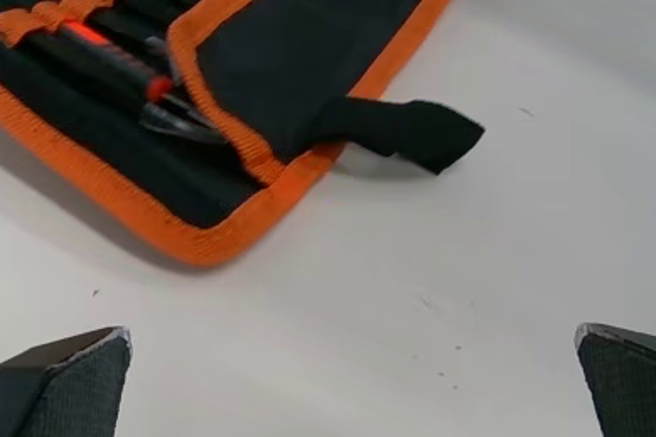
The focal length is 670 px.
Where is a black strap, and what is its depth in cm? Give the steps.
Position in the image: (425, 132)
Endpoints: (390, 156), (402, 103)
Apparent span = sqrt((402 - 390)^2 + (156 - 103)^2) = 54 px
Physical span: about 1.6 cm
Depth = focal length * physical span / apparent span = 670 * 1.6 / 54 = 19.9 cm
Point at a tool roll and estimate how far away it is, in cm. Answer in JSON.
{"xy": [186, 39], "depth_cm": 20.2}
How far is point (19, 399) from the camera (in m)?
0.069
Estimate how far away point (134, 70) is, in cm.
19.2
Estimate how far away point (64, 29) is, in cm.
19.5
